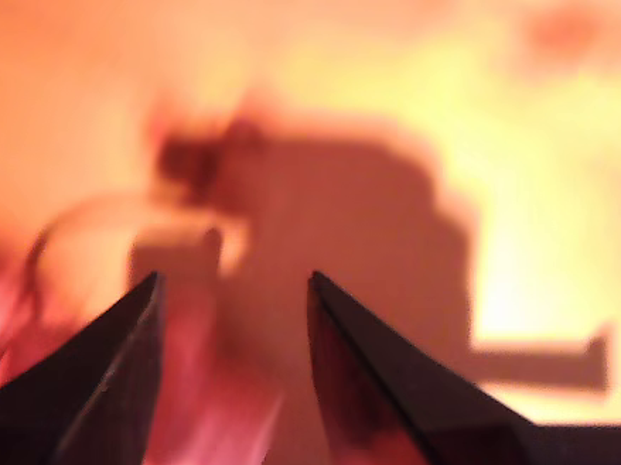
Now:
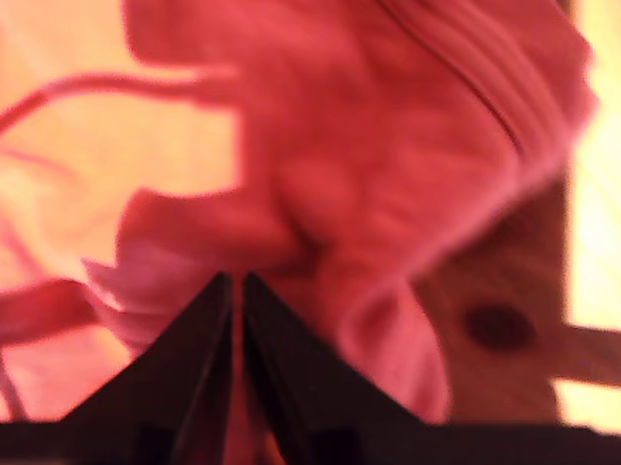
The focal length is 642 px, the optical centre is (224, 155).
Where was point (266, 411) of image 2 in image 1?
on the gripper
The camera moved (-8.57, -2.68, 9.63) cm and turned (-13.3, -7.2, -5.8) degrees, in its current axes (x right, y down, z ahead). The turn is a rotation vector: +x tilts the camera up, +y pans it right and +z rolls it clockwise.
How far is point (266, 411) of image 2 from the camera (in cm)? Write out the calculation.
In image 1: it moves with the camera, so can't triangulate
Depth by eye ≈ 9.8 cm
